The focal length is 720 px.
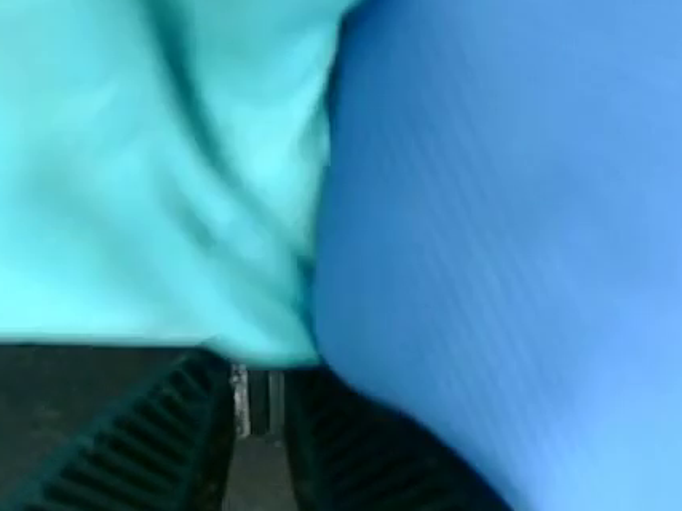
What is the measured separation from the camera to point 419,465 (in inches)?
3.79

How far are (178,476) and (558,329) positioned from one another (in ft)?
0.165

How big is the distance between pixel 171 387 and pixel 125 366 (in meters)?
0.051

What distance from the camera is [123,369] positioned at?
0.156m

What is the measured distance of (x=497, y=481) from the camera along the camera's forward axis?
0.092 metres

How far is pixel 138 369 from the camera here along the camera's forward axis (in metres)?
0.155

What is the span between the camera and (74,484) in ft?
0.291

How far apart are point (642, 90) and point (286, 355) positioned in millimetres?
73

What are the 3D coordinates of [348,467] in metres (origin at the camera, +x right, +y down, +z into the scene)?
(0.001, 0.028, 0.096)

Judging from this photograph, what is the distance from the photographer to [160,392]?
108 mm

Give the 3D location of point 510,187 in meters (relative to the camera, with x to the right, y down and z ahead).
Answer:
(0.017, -0.007, 0.075)

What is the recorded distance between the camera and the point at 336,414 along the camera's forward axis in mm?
107

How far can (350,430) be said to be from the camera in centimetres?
10.3

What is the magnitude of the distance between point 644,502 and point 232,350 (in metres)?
0.064

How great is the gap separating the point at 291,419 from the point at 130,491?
0.095 feet

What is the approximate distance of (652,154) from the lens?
68 millimetres

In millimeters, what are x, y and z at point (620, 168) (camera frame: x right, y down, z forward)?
(26, -8, 70)
